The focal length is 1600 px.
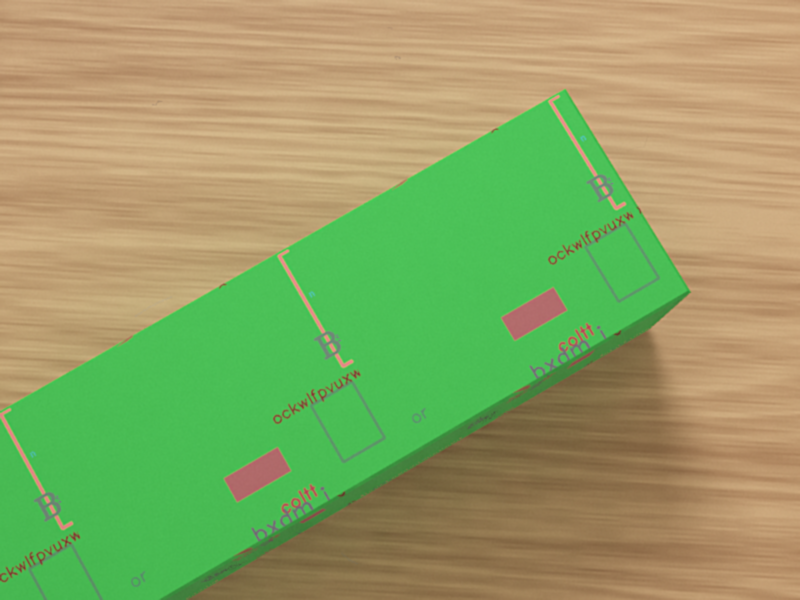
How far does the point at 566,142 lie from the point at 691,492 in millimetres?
123

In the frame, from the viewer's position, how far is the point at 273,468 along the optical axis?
1.344 ft

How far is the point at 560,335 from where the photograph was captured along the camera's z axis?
414 mm

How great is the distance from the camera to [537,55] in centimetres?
50.1

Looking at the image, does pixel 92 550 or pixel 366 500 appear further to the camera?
pixel 366 500

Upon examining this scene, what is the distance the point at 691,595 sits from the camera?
47.6cm

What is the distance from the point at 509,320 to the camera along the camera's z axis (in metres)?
0.41

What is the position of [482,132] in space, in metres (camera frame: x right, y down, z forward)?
(0.026, -0.052, 0.498)

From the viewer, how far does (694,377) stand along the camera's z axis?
1.595ft

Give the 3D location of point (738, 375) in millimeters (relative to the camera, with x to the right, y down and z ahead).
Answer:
(103, 23, 486)

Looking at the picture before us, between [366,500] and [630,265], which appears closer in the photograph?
[630,265]

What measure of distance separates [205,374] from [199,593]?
0.09 metres

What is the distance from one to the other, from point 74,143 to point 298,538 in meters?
0.14

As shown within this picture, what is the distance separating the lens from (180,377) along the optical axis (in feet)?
1.36

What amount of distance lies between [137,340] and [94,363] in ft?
0.04

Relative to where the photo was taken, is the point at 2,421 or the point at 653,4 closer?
the point at 2,421

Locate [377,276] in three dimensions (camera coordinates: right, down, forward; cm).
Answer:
(-0.6, -0.6, 41.7)

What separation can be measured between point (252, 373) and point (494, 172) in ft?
0.27

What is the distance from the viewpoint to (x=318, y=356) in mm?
414

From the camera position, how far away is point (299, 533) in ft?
1.56
